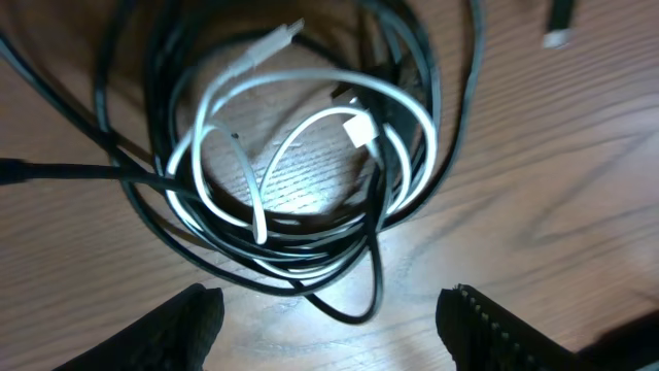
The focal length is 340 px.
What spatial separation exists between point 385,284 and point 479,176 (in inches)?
3.48

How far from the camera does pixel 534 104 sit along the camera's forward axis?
7.27 inches

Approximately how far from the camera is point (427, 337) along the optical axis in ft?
0.806

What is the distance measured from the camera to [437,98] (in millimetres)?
162

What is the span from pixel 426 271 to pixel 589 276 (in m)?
0.146

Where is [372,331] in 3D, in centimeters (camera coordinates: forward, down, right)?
(23.0, 10.0, 2.8)

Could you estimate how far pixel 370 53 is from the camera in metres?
0.154

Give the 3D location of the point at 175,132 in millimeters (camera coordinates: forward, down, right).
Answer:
(146, -24, -69)

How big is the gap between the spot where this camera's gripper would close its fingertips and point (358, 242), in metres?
0.076

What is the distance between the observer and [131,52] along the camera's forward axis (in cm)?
13.3

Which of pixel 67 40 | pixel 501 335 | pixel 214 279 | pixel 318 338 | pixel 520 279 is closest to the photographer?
pixel 501 335

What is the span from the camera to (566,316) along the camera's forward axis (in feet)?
0.900

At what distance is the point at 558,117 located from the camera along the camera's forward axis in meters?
0.192

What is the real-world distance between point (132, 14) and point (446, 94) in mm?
143

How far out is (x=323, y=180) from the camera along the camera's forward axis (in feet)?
0.575

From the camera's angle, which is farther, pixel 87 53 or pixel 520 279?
pixel 520 279

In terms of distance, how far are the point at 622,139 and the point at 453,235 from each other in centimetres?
12.3

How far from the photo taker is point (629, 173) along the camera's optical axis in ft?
0.731

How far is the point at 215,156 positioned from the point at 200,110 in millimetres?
33

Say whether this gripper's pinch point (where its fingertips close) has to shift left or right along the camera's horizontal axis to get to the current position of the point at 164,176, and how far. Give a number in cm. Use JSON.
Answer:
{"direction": "left", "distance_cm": 7.0}

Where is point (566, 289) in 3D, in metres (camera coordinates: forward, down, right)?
(0.259, 0.081, 0.184)

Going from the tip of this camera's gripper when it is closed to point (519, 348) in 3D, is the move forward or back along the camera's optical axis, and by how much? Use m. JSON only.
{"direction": "back", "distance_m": 0.031}

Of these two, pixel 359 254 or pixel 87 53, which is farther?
pixel 359 254

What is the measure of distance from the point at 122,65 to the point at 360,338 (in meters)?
0.210

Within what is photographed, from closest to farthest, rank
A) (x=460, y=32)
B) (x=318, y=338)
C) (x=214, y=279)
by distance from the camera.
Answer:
1. (x=460, y=32)
2. (x=214, y=279)
3. (x=318, y=338)

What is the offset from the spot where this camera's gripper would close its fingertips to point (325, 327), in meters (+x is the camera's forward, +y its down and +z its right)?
(0.123, 0.059, -0.003)

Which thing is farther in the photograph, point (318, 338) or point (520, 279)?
point (520, 279)
